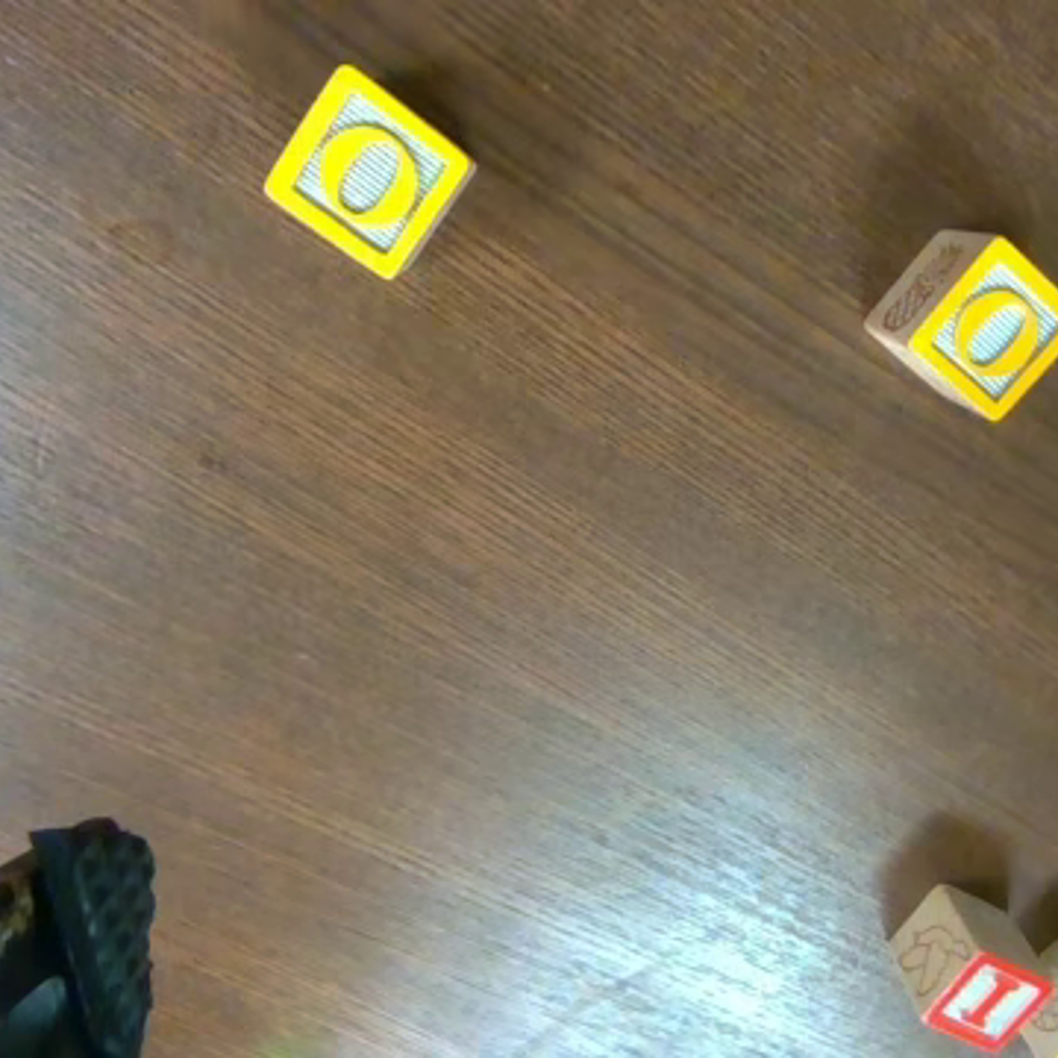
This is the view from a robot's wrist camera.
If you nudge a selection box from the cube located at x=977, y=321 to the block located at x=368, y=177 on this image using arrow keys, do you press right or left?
left
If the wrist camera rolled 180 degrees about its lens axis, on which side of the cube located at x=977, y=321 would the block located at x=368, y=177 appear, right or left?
right
